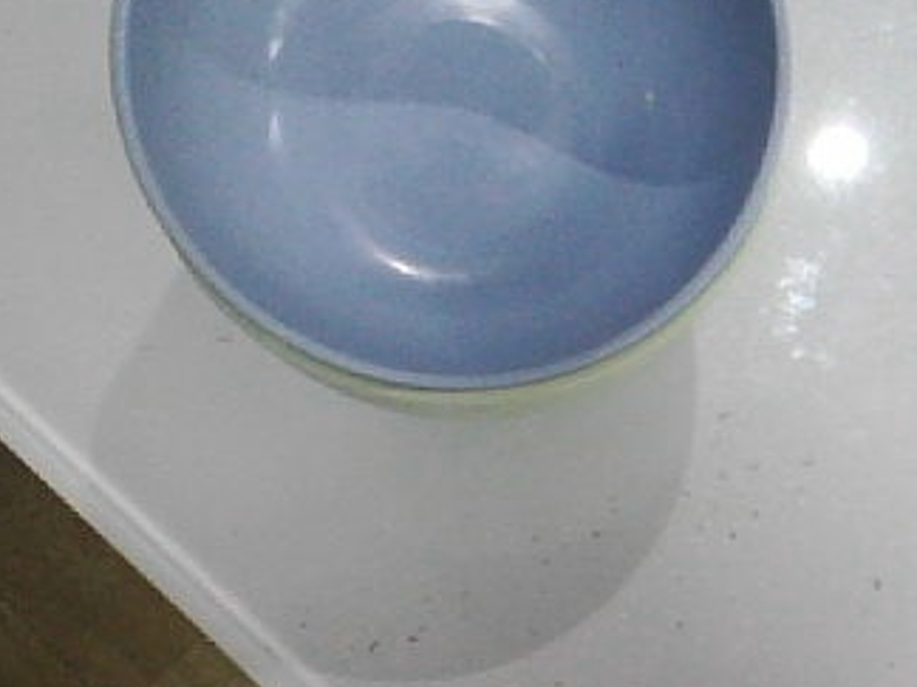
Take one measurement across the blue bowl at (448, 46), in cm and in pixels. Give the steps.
True size: about 13.4 cm
Opposite edges: (114, 94), (776, 94)
Size in the image = 776 - 114 = 662 px
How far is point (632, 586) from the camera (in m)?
0.32
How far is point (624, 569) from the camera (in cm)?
32.2
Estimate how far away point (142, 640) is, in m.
1.01
